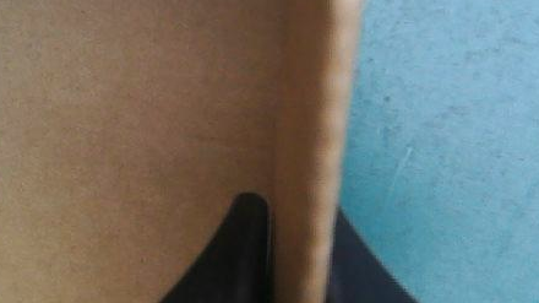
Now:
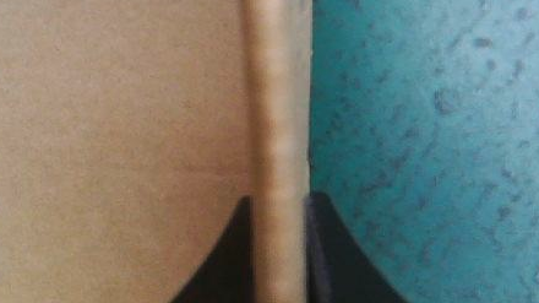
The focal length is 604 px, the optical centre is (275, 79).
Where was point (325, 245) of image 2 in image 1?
on the gripper
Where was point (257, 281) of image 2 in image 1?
on the gripper
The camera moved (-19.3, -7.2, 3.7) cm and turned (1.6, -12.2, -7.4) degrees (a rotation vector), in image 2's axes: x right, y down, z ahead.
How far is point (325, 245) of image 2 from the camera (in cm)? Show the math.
Match in image 1: it moves with the camera, so can't triangulate
Depth by eye ~ 9.6 cm
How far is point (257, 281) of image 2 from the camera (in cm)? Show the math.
Match in image 1: it moves with the camera, so can't triangulate
Depth by eye ~ 8.7 cm
